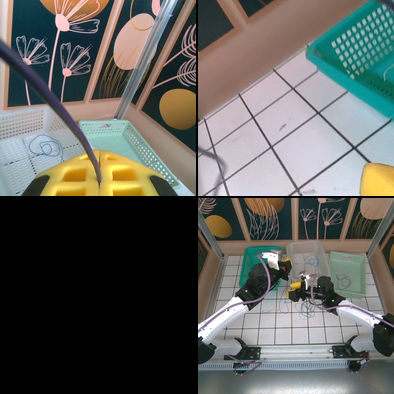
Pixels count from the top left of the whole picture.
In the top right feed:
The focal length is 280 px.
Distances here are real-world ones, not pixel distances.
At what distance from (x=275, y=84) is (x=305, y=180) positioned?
25.4 cm

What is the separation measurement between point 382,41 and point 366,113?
133 mm

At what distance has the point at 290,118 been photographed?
1.678 ft

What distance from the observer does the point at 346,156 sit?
411 millimetres

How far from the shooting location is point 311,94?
1.747ft

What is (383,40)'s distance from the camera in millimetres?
491

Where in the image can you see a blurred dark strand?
(221, 168)

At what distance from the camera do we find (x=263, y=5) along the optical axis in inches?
25.90

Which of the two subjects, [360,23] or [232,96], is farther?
[232,96]

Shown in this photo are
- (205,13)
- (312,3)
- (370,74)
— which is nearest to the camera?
(370,74)

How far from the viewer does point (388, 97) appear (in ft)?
1.46

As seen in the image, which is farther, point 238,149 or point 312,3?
point 312,3

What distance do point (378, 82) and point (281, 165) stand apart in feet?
0.68

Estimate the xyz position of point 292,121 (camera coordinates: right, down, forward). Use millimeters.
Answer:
(-7, 42, 504)

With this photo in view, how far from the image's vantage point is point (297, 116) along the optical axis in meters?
0.51

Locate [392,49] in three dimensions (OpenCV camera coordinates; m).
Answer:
(0.166, -0.084, 0.503)

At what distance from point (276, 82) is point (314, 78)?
3.67 inches

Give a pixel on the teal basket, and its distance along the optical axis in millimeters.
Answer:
[356, 40], 473 millimeters

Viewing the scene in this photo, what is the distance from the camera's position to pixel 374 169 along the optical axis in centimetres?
9.0
